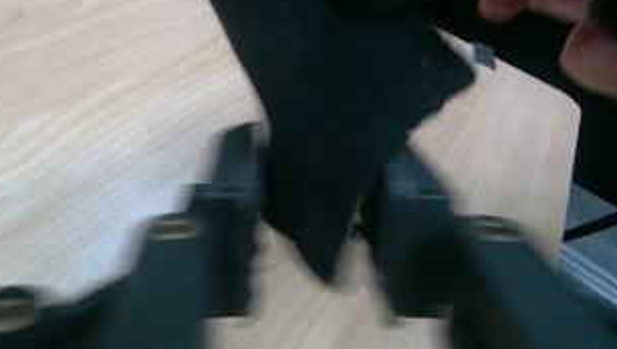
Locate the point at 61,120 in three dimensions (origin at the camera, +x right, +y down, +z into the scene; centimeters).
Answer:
(-12.7, -2.8, 21.3)

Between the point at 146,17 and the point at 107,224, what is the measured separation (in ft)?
0.617

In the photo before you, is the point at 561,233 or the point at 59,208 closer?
the point at 59,208

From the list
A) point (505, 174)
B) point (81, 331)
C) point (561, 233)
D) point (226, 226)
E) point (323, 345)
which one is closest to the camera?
point (81, 331)

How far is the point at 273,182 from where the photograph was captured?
0.090m

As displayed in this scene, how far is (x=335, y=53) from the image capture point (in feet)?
0.315

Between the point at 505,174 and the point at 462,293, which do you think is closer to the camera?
the point at 462,293

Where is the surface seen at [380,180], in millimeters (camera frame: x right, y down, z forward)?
(13, 1, 84)

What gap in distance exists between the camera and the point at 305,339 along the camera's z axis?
177 millimetres

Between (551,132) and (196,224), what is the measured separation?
1.203 ft

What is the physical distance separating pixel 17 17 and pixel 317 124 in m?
0.264

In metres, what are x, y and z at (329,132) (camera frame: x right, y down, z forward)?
(0.005, -0.010, 0.101)

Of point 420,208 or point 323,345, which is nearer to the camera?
point 420,208

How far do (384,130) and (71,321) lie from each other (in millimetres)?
66

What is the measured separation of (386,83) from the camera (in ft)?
0.322

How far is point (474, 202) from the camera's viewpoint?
272 mm

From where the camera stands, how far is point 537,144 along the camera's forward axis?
1.138 ft

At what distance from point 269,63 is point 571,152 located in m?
0.334

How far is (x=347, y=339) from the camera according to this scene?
18.3cm

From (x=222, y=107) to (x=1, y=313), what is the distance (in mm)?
210

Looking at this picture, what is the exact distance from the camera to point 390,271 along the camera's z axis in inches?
3.42

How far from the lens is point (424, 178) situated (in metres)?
0.083

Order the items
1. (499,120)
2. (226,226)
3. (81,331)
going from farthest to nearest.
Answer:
(499,120), (226,226), (81,331)
